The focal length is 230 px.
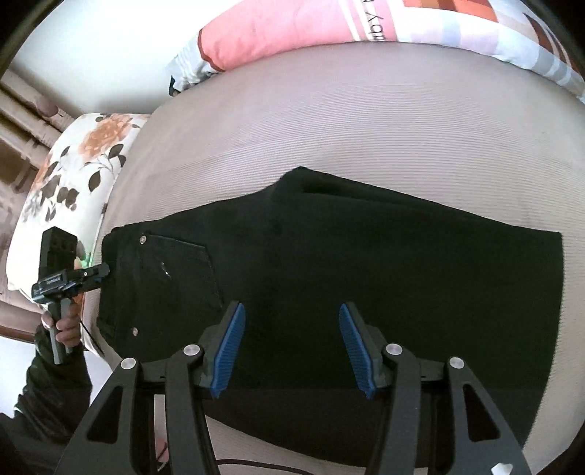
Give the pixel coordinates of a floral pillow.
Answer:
(84, 156)

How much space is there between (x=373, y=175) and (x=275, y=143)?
119 mm

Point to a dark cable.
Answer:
(255, 465)

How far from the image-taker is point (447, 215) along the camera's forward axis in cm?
14.2

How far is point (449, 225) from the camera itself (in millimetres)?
142

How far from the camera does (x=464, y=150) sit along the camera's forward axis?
0.157 meters

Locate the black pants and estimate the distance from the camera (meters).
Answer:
[402,263], 0.150 meters

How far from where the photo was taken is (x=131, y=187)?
351 millimetres

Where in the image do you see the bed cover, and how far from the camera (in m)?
(329,121), 0.221 m

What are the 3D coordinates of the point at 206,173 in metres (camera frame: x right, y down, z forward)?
(-0.110, -0.097, 0.267)

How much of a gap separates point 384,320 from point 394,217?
0.075 meters

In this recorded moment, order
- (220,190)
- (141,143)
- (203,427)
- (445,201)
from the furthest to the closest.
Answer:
(141,143)
(220,190)
(445,201)
(203,427)

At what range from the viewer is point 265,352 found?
16.2 centimetres

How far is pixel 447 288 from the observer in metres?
0.133

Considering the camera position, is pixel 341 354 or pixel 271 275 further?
pixel 271 275

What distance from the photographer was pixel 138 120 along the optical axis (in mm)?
449

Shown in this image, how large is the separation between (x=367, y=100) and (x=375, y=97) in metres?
0.012

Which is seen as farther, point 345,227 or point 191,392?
point 345,227

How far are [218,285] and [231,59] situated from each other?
443 mm

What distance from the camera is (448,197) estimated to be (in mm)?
155

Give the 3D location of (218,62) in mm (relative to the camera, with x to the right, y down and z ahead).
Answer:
(-152, -389, 336)
